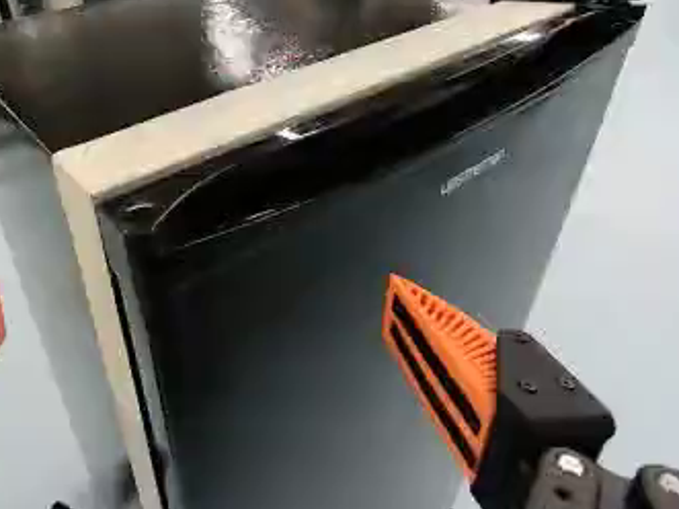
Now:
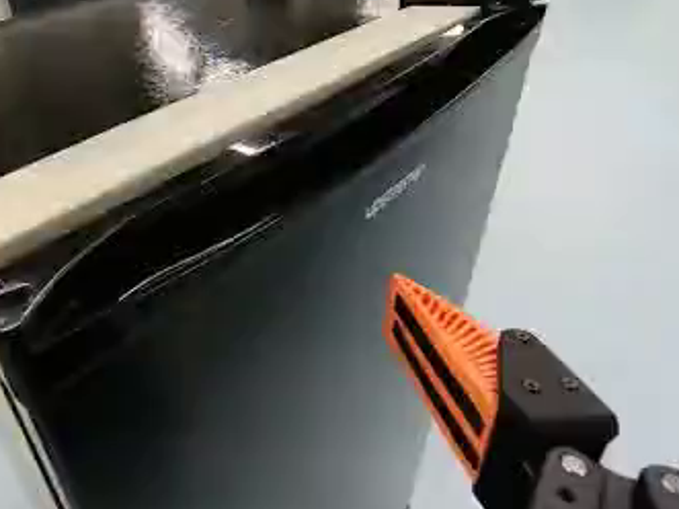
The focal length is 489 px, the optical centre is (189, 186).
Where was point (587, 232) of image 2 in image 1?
[667, 256]
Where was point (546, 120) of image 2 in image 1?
[631, 135]
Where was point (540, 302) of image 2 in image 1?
[609, 322]
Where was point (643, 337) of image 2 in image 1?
out of view
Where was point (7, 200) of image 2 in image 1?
[136, 144]
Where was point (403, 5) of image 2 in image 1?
out of view
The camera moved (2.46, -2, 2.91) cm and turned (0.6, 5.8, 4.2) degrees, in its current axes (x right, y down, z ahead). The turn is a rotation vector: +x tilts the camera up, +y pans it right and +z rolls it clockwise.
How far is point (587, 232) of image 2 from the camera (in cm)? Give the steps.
Same point in image 1: (667, 256)
Lens distortion: too large to triangulate
Estimated depth ≈ 129.1 cm
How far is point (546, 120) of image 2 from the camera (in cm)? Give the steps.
Same point in image 1: (631, 135)
Lens distortion: small
Without the rotation = (631, 135) rotated by (-0.6, -5.8, -4.2) degrees = (544, 116)
Parallax in y = 116 − 120 = -4 px, too small to triangulate
Estimated depth ≈ 185.9 cm
